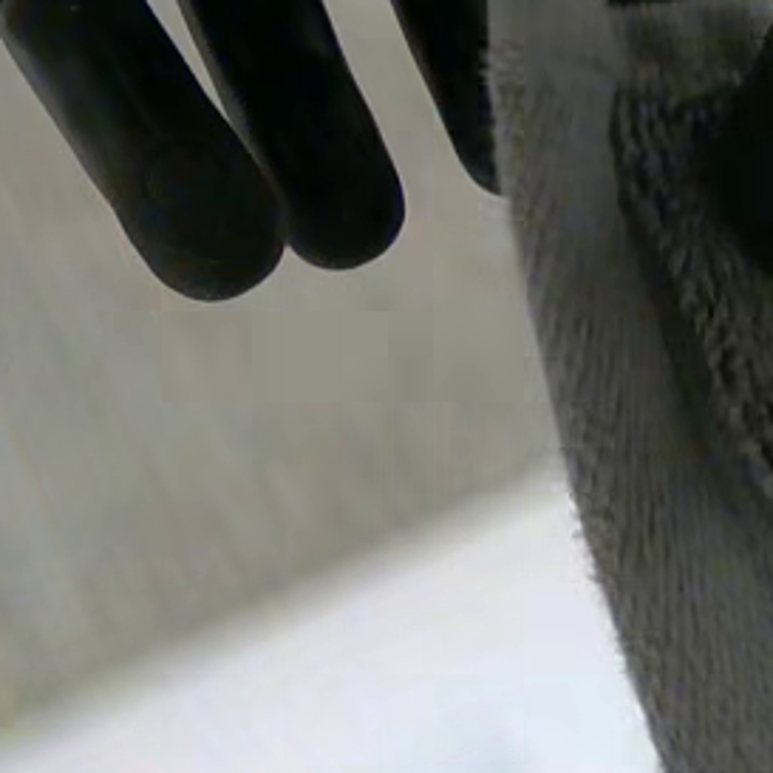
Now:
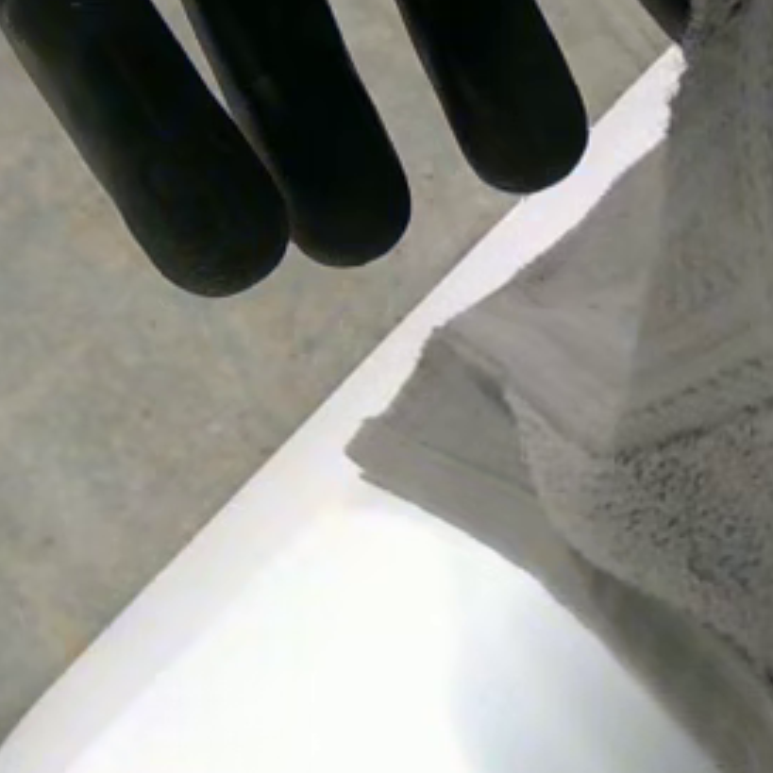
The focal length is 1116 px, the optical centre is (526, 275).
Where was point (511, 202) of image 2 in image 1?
hidden
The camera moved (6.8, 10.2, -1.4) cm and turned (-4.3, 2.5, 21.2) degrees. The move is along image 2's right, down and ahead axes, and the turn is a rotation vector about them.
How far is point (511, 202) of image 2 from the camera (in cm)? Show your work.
Same point in image 1: hidden, so can't triangulate
Depth ≈ 67.2 cm
